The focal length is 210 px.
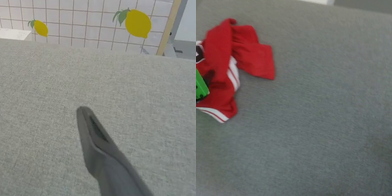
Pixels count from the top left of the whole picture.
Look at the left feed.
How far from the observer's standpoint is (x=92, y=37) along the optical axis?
0.795 metres

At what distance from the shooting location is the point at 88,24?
76.6 centimetres

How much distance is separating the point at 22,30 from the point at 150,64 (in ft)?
2.191

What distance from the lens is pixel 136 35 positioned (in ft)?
2.550

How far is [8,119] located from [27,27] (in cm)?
71.4

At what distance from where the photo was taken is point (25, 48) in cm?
27.2

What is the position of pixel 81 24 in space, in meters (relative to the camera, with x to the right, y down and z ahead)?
(-0.056, -0.256, 0.767)

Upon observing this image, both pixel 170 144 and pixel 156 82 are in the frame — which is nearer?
pixel 170 144

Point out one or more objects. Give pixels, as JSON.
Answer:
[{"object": "white box", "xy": [2, 33]}]

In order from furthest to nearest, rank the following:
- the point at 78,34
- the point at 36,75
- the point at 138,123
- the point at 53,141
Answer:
1. the point at 78,34
2. the point at 36,75
3. the point at 138,123
4. the point at 53,141

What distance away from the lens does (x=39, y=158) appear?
147mm

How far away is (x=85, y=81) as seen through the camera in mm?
228

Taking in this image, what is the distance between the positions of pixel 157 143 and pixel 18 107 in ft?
0.366

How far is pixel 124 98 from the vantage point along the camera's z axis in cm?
21.4

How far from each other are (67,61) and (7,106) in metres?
0.103

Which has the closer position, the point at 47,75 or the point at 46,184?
the point at 46,184

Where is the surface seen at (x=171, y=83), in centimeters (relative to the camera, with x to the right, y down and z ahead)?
(7.0, -1.5, 24.6)

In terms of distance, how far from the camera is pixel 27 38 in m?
0.778
